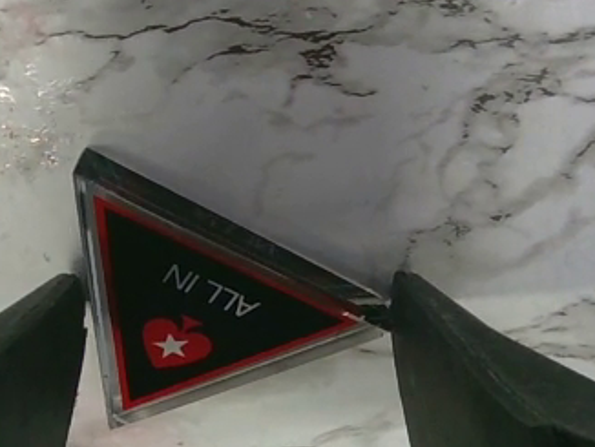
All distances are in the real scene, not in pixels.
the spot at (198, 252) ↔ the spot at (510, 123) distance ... 6.3 cm
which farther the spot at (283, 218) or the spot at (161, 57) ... the spot at (283, 218)
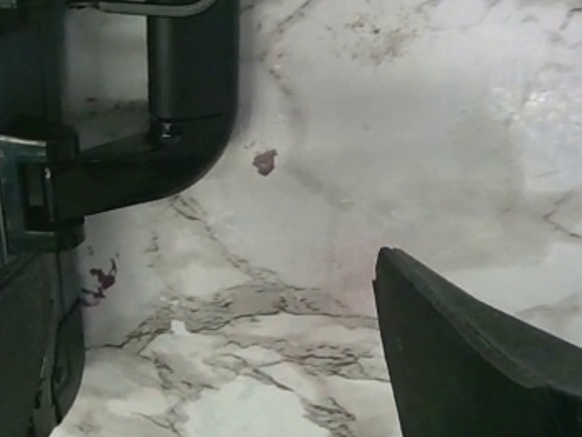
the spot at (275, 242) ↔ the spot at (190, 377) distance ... 7.1 cm
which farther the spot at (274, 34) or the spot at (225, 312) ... the spot at (225, 312)
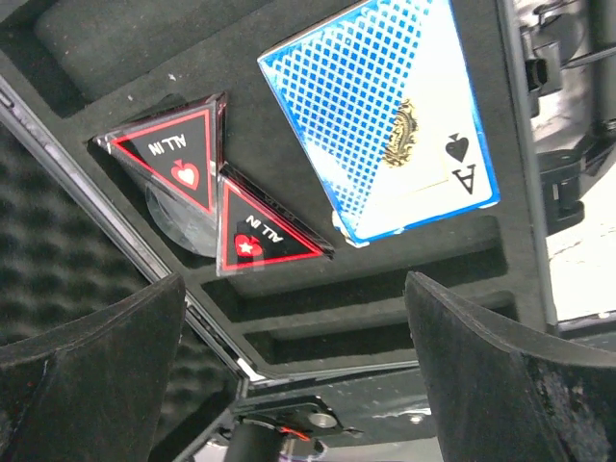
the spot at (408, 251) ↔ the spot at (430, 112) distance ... 9.8 cm
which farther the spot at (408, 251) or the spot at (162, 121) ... the spot at (408, 251)
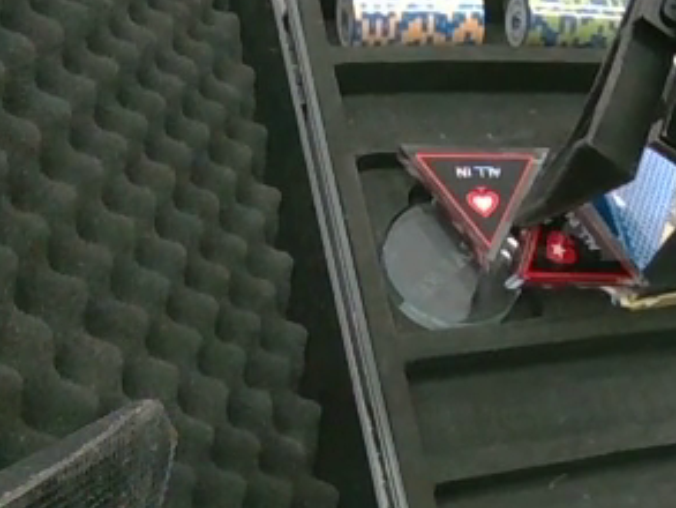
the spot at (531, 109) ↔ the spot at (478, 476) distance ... 21.3 cm
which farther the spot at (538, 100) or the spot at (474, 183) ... the spot at (538, 100)
